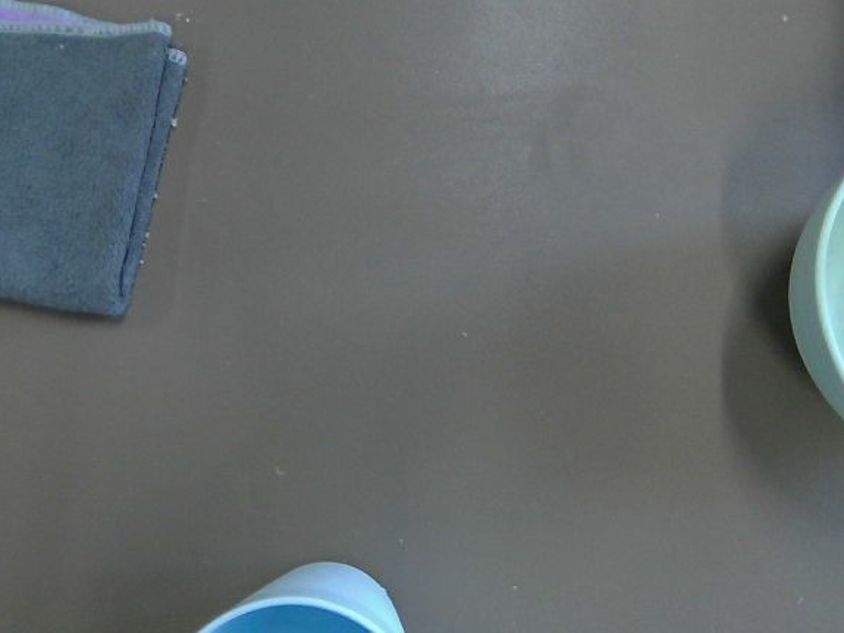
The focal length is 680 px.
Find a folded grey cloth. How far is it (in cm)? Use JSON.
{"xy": [43, 150], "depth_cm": 28.2}
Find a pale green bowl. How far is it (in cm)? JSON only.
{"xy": [843, 312], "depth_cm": 27.3}
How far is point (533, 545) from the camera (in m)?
0.27
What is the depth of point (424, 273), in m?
0.28
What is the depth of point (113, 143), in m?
0.28
